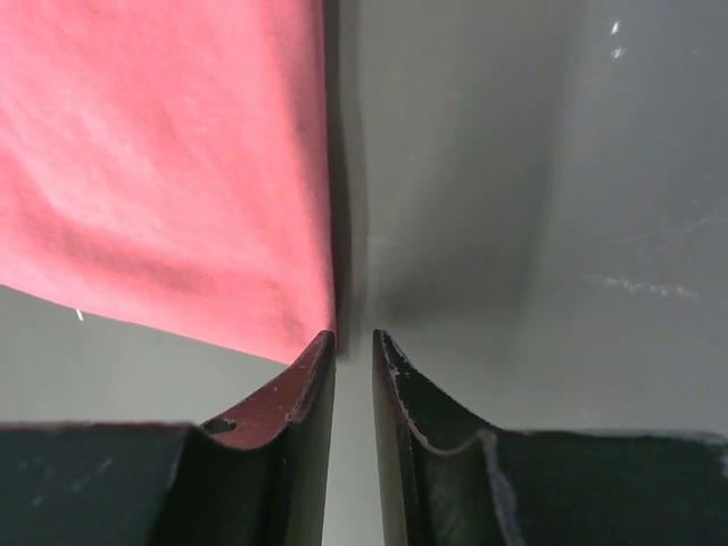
Compute the depth of the point at (x=129, y=174) in camera coordinates. Use a full sentence.
Answer:
The estimated depth of the point at (x=129, y=174) from the camera is 6.4 in.
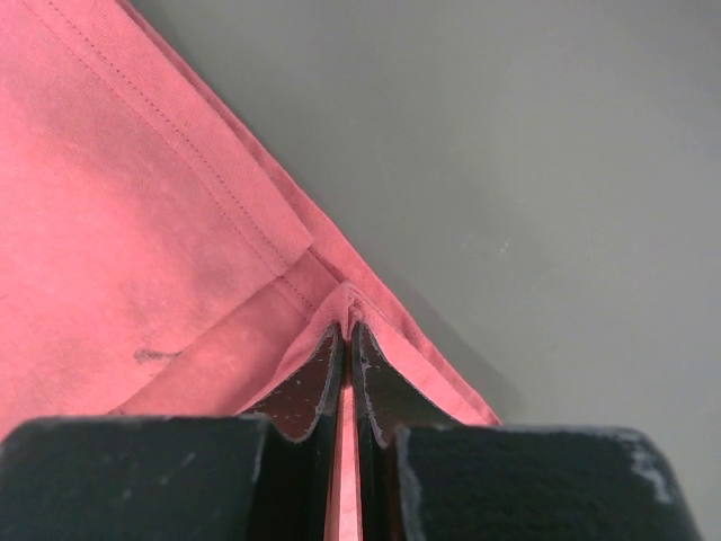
Compute the depth of the point at (x=392, y=370) in camera coordinates. Use a full sentence.
Answer:
The estimated depth of the point at (x=392, y=370) from the camera is 4.1 in.
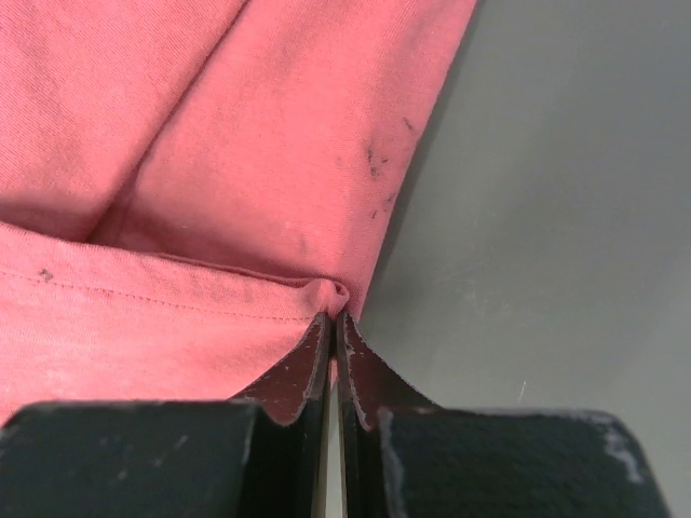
Compute the depth of the point at (x=232, y=32) in camera coordinates. Use a full sentence.
Answer:
The estimated depth of the point at (x=232, y=32) from the camera is 5.1 in.
